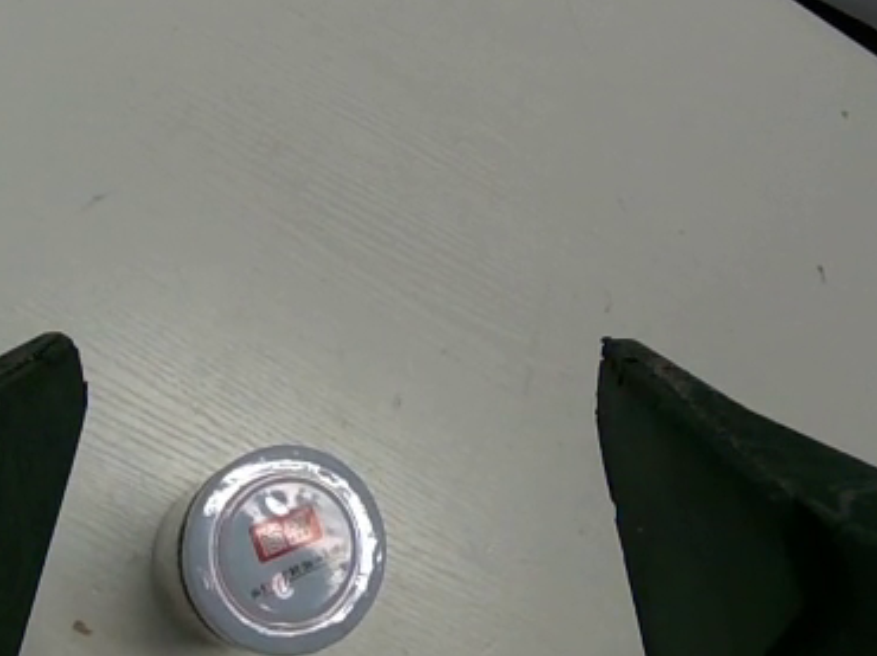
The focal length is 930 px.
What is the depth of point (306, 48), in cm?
44.9
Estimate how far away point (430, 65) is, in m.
0.468
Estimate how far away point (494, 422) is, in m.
0.414
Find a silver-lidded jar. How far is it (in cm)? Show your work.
Pixel: (273, 552)
Endpoints: (221, 472), (332, 639)
Apparent size = sqrt((332 - 221)^2 + (639 - 472)^2) = 201 px
Real size: about 5.9 cm
Distance from the camera = focal length * real size / apparent size = 930 * 5.9 / 201 = 27.3 cm
